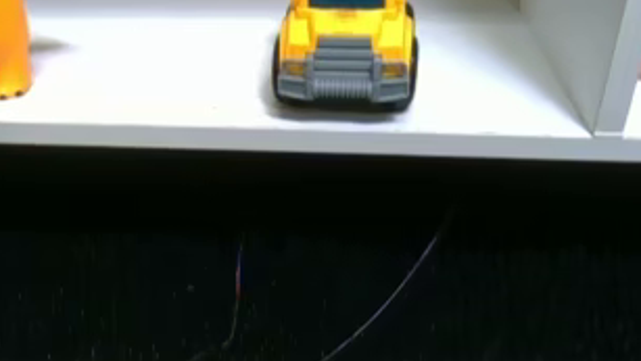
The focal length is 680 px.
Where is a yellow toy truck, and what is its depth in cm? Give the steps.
Pixel: (347, 44)
Edges: (289, 9), (412, 14)
Span in the image = √((412 − 289)² + (14 − 9)²) = 123 px
Real span ≈ 5.3 cm
Depth = focal length × real span ÷ span in the image = 680 × 5.3 ÷ 123 = 29.3 cm
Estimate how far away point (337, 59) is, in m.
0.28
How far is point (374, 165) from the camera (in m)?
0.45
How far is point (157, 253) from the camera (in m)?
0.37
